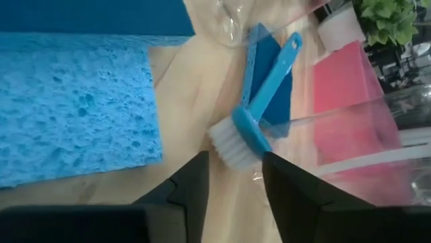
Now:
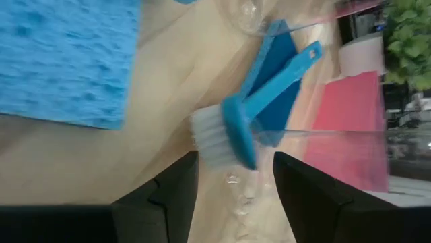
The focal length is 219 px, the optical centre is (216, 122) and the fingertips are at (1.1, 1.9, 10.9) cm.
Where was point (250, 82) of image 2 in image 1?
[248, 88]
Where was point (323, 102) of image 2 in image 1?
[317, 82]
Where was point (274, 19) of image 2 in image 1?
[252, 26]
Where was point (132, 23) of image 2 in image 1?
[147, 76]
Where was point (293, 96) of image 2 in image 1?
[289, 87]
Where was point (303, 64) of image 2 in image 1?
[289, 57]
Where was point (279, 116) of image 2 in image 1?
[281, 109]
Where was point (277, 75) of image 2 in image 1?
[269, 74]
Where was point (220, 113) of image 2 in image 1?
[232, 124]
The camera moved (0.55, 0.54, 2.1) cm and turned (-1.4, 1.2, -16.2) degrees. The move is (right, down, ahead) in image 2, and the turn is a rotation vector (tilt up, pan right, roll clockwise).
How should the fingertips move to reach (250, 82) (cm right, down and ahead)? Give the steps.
Same point in image 1: (248, 88)
Lens distortion: small
Without the rotation = (248, 88) rotated by (1.4, -1.2, 16.2) degrees = (252, 92)
Disparity in y = 92 - 82 = 10 px
Pixels from centre = 92 - 122 = -30 px
Depth = (focal length * move down - pixels from centre * move ahead) / disparity = (219 * 0.54 - (-30) * 2.1) / 10 = (118.26 - (-63)) / 10 = 181.26 / 10 = 18.1 cm
Right of the camera = (x - centre x) * depth / focal length = (250 - 216) * 18.1 / 219 = 2.8 cm
Down from the camera = (y - centre y) * depth / focal length = (82 - 122) * 18.1 / 219 = -3.3 cm
Offset = (right, down, depth) - fingertips = (2.8, -3.3, 18.1) - (1.1, 1.9, 10.9) = (1.7, -5.2, 7.2) cm
Would closing now pinch that exact spot? no
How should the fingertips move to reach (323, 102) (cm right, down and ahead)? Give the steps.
Same point in image 1: (317, 82)
Lens distortion: small
Without the rotation = (317, 82) rotated by (1.4, -1.2, 16.2) degrees = (320, 106)
Disparity in y = 106 - 102 = 4 px, too small to triangulate
Depth by eye ≈ 32.7 cm
Right of the camera ≈ 16.2 cm
Down from the camera ≈ -3.0 cm
Offset = (right, down, depth) - fingertips = (16.2, -3.0, 32.7) - (1.1, 1.9, 10.9) = (15.1, -4.9, 21.8) cm
Would closing now pinch that exact spot? no
